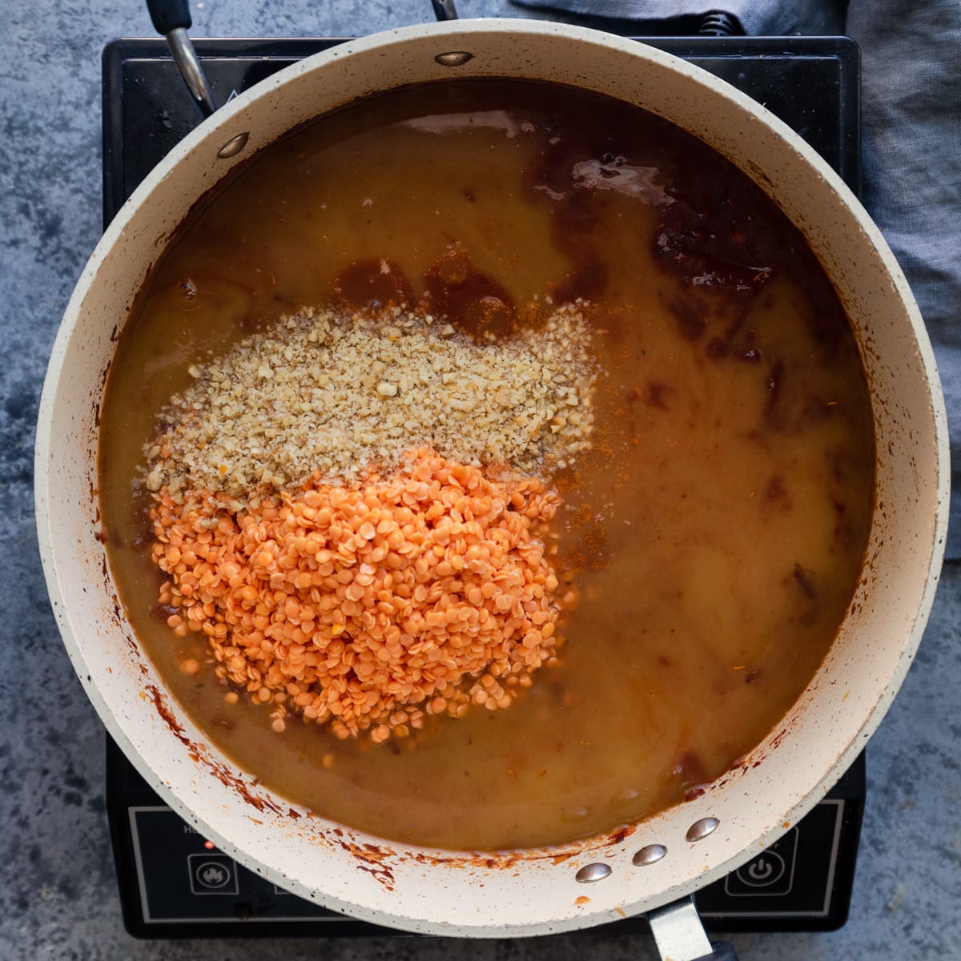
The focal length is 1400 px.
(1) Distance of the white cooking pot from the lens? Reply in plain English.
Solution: The estimated depth of the white cooking pot from the camera is 45.7 cm.
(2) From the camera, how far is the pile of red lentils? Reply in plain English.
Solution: The picture puts the pile of red lentils at a depth of 42.6 cm.
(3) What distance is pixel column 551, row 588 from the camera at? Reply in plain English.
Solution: Along the camera's viewing axis, pixel column 551, row 588 is 45.3 cm out.
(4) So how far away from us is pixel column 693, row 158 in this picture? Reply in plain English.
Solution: Measured from the camera, pixel column 693, row 158 is 45.7 cm away.
